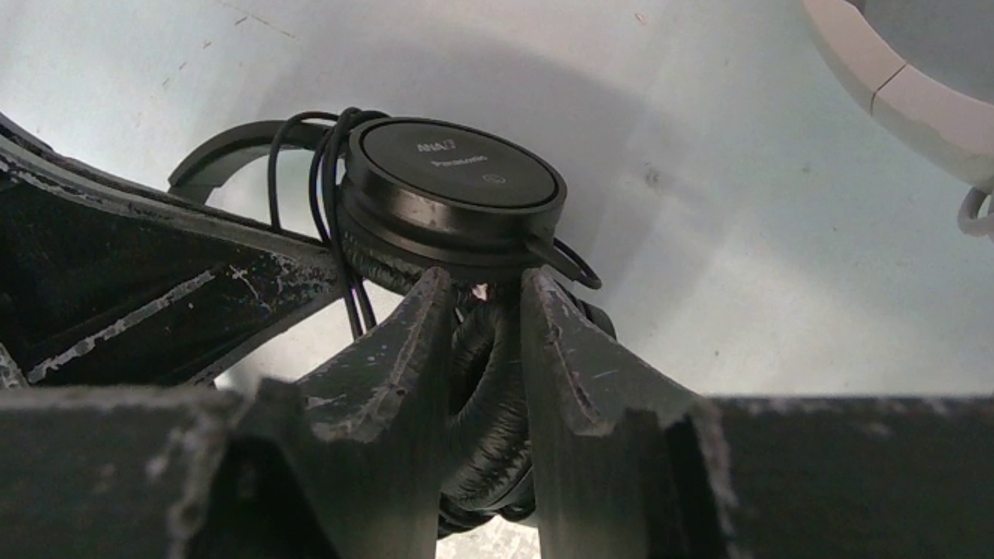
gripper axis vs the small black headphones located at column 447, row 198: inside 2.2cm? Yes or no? yes
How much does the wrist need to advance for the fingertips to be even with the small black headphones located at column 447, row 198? 2.9cm
